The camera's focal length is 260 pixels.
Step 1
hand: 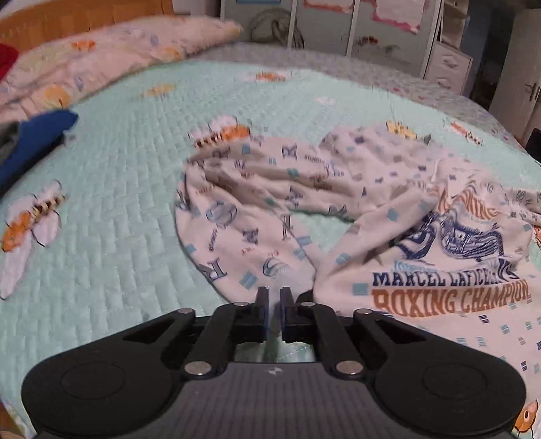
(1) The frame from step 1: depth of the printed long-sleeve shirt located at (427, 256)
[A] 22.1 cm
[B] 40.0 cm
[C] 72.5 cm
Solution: A
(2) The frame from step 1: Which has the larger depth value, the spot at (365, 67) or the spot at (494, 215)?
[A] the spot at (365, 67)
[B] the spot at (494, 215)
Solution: A
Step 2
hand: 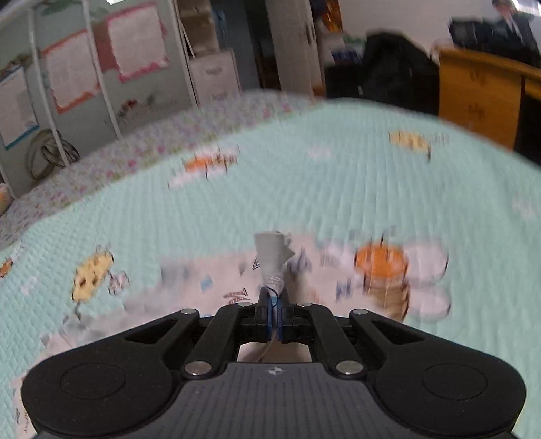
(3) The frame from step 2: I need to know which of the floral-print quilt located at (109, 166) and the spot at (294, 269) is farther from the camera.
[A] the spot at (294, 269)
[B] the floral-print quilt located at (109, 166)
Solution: B
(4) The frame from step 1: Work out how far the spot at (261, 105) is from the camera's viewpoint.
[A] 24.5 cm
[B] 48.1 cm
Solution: B
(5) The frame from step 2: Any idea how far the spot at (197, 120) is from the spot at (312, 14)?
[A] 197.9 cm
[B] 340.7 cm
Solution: A
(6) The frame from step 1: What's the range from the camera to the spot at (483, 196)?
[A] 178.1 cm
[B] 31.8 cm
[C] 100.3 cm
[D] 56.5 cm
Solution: B
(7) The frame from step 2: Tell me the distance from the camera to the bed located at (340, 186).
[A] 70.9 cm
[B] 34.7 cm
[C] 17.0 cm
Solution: B
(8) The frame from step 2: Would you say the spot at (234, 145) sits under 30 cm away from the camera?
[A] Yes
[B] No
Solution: B
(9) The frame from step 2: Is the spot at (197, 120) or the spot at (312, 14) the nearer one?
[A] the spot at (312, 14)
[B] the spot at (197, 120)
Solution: B
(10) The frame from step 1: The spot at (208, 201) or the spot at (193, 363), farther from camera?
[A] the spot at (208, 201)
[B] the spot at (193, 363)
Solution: A
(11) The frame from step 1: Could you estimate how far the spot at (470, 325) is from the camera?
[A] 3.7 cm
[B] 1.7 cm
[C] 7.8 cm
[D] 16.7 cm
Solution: D
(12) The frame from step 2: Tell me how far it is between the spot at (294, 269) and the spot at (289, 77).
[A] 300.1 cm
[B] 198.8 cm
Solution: A
